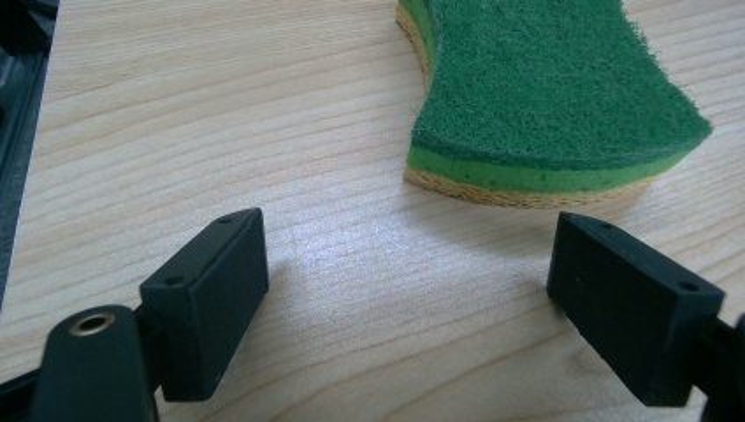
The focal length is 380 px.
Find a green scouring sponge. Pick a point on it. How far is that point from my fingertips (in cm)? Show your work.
Where the fingertips would meet: pixel (405, 236), depth ≈ 11.4 cm
Green scouring sponge: pixel (557, 118), depth ≈ 9.8 cm
Forward = object depth − fingertip depth = 9.8 − 11.4 = -1.6 cm
Right of the fingertips ≈ 3.8 cm
Down from the fingertips ≈ -3.1 cm
Total distance = √(forward² + right² + down²) = √((-1.6)² + 3.8² + (-3.1)²) = 5.2 cm
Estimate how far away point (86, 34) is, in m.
0.15
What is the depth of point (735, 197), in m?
0.12
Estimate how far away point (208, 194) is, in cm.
11.8
